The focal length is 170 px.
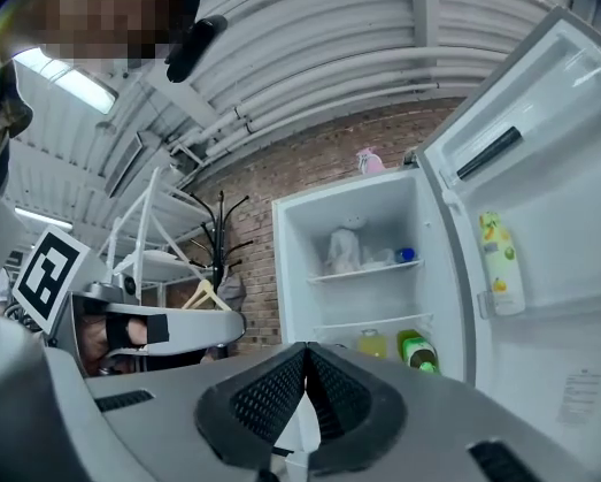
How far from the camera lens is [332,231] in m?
0.751

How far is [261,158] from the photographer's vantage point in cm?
151.4

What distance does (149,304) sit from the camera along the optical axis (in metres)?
1.629

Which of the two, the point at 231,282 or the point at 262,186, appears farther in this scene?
the point at 262,186

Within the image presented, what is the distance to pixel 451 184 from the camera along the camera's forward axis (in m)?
0.259

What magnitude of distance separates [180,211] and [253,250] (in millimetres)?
642

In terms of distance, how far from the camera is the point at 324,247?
86.5cm

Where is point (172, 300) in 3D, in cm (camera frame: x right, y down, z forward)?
(-134.2, 60.3, 152.7)

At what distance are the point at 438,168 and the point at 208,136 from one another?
65.04 inches

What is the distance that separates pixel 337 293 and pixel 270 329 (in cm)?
54.3

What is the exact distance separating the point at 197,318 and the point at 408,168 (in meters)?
0.565

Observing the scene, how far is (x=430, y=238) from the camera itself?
0.410 m

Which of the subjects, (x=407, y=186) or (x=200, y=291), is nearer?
(x=407, y=186)

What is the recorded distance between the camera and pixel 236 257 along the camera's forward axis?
1.317 metres

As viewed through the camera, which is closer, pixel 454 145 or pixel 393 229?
pixel 454 145

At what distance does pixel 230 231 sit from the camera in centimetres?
141.3

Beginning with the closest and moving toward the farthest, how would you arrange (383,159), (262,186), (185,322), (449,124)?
(185,322), (449,124), (383,159), (262,186)

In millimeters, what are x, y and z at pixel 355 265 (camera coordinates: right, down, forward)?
(223, 97, 673)

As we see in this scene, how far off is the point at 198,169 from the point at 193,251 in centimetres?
87.8

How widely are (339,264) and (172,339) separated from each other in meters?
0.653

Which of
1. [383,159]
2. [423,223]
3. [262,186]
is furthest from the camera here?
[262,186]

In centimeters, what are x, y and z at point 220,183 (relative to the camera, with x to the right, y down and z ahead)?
(-82.7, -59.7, 167.1)

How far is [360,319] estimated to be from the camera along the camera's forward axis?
2.483 feet
